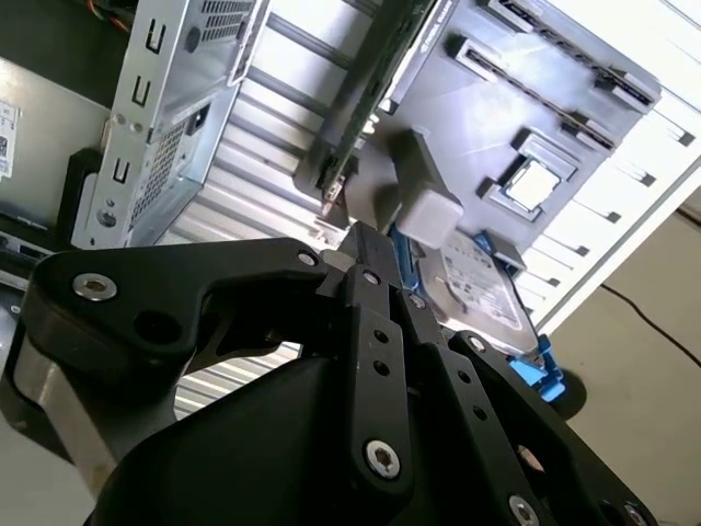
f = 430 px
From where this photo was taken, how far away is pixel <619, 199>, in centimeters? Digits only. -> 37.5
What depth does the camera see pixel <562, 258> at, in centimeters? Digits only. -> 40.7
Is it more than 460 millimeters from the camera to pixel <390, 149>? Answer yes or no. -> no
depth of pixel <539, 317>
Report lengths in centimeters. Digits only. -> 44.4
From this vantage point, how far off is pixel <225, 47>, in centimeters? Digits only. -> 23.3
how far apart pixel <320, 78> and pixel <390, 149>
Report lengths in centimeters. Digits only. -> 7.6
